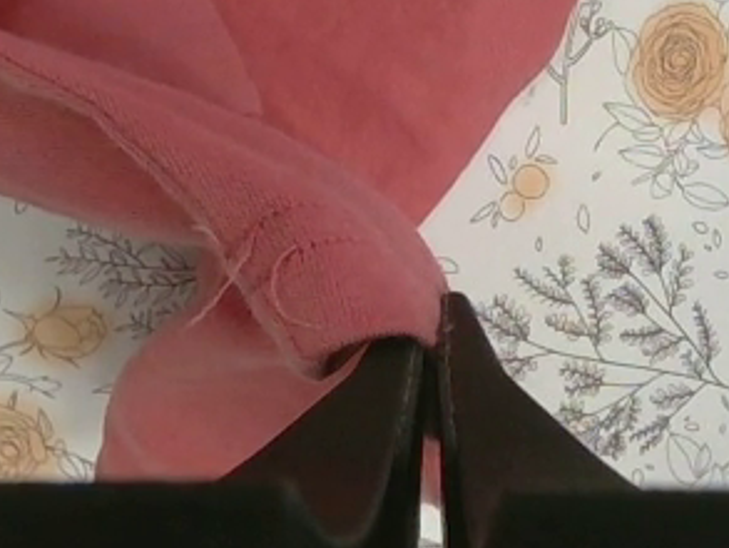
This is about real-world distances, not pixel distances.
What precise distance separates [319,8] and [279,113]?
3.0cm

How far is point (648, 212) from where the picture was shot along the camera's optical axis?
0.328m

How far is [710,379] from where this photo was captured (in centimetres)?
35.8

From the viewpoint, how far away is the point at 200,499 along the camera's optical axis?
0.117ft

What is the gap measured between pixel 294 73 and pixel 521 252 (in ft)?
0.336

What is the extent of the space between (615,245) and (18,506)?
309mm

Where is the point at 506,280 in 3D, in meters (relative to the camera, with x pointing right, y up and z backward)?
(0.047, -0.002, -0.320)

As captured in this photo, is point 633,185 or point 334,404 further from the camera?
point 633,185

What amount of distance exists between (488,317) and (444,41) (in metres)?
0.100

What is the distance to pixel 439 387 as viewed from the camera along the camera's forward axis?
0.108 m

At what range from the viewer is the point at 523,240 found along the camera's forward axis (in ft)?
1.042

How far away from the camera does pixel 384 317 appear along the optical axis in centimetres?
12.8

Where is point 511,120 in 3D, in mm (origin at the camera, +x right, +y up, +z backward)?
(46, 48, -303)

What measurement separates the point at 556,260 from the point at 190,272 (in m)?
0.119

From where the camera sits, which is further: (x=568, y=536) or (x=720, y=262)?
(x=720, y=262)

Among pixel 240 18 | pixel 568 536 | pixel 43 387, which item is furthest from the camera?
pixel 43 387

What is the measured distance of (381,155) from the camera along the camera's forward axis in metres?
0.270

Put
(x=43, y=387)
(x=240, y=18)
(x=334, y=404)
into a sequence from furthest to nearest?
(x=43, y=387), (x=240, y=18), (x=334, y=404)

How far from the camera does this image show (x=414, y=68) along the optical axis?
0.864 feet

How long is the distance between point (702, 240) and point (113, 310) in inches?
7.81

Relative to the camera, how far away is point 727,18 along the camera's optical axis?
0.313 meters

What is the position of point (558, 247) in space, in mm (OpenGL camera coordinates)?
(65, 9, -322)

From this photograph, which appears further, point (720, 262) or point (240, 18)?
point (720, 262)
